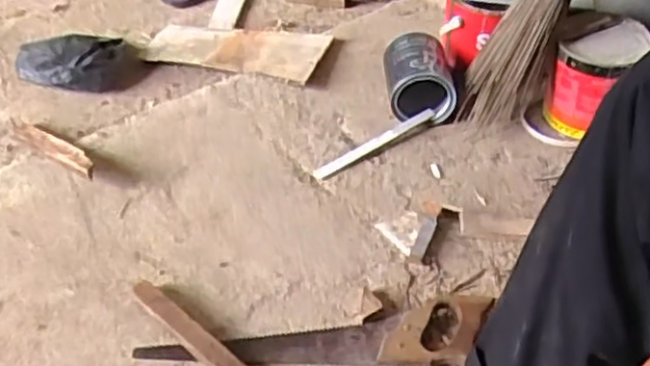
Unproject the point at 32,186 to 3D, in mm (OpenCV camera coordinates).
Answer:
(-417, 4, 1079)

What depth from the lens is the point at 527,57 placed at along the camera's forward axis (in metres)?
1.076

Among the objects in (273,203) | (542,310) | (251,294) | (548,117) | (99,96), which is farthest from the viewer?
(99,96)

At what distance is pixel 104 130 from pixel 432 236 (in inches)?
22.22

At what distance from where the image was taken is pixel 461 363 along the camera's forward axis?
83.6 centimetres

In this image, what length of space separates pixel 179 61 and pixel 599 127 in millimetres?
982

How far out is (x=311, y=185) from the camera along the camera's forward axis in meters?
1.078

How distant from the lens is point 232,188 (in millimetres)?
1068

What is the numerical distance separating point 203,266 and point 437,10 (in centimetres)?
79.0

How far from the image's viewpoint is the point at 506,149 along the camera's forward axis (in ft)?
3.751

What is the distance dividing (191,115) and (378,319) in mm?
499

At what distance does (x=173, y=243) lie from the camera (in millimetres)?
998

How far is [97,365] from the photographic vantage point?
2.845 feet

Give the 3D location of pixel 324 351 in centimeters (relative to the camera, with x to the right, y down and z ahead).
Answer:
(0.0, 20.3, 86.5)

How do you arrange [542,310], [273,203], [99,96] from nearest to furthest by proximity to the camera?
1. [542,310]
2. [273,203]
3. [99,96]

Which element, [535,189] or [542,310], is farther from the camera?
[535,189]

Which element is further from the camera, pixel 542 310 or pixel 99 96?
pixel 99 96

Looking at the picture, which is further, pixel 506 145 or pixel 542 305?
pixel 506 145

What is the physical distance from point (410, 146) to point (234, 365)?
18.41 inches

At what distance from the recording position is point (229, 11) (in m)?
1.478

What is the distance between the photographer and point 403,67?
44.12 inches

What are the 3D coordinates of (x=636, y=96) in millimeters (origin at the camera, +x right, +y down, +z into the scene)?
(208, -58, 452)

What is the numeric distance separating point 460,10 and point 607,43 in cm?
24.9
